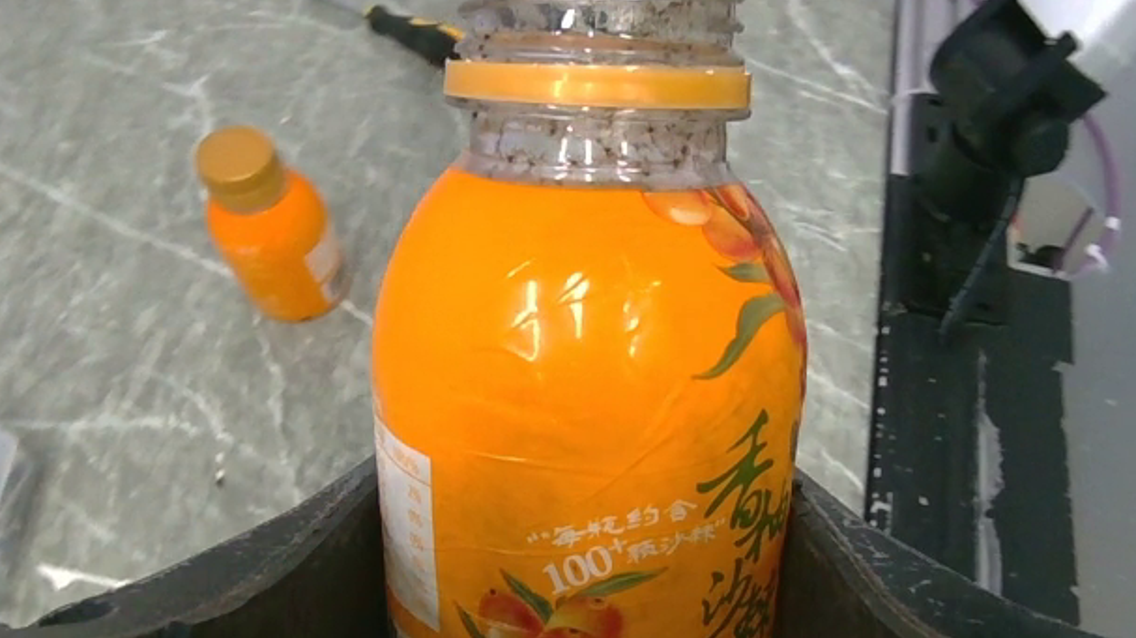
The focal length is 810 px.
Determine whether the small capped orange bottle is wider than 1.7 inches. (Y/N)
Y
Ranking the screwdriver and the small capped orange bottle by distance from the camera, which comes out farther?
the screwdriver
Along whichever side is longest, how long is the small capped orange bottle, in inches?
4.8 inches
